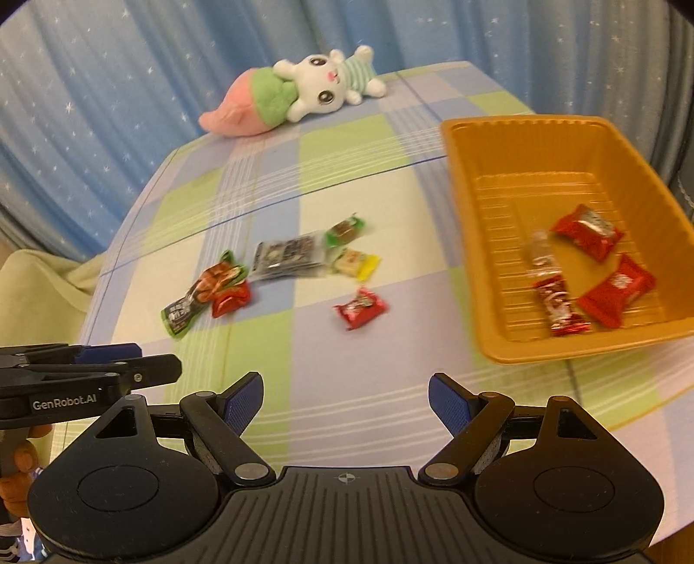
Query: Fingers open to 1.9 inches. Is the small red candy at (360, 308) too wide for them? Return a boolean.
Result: false
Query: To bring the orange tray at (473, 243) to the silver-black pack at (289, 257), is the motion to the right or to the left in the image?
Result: left
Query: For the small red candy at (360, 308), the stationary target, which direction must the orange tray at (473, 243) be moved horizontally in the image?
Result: left
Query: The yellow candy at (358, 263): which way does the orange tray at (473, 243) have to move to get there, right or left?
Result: left
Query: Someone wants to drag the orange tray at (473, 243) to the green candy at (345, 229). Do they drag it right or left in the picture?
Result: left
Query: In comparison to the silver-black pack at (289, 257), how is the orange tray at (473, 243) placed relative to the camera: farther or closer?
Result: closer
